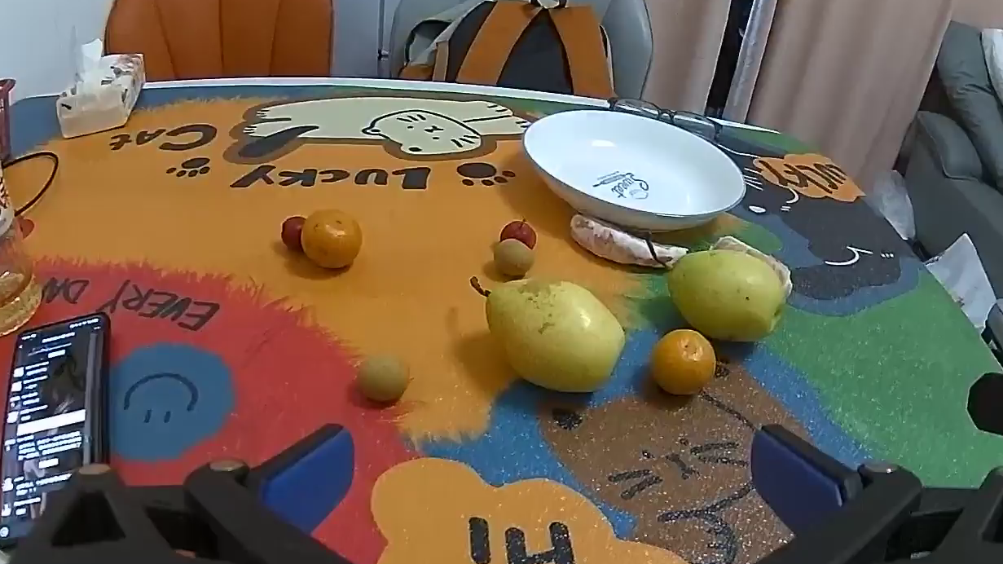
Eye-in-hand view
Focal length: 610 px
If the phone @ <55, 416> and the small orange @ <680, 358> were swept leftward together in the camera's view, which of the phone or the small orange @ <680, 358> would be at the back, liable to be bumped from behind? the small orange
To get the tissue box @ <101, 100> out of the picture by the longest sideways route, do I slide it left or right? right
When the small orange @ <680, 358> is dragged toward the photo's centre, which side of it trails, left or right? right
